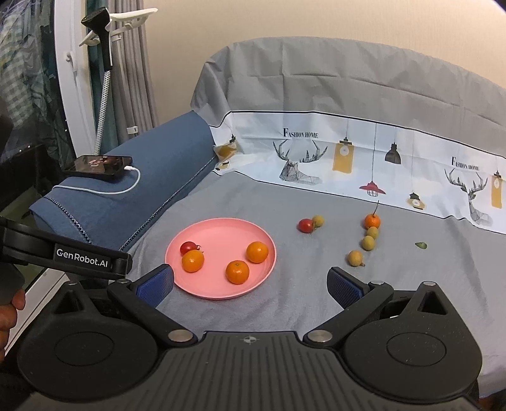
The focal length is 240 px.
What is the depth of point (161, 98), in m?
1.03
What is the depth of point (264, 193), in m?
0.62
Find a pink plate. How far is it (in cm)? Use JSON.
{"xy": [224, 240], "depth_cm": 46.0}
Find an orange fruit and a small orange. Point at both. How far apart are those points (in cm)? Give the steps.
Orange fruit: pixel (237, 270), depth ≈ 36.9 cm
Small orange: pixel (192, 261), depth ≈ 38.8 cm
Offset across the image ≈ 7.9 cm
Depth offset = 38.8 − 36.9 = 1.9 cm
Straight-line distance = √(offset across the image² + depth offset²) = √(7.9² + 1.9²) = 8.1 cm
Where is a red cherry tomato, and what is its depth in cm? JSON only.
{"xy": [188, 246], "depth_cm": 41.8}
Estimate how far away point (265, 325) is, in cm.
31.6
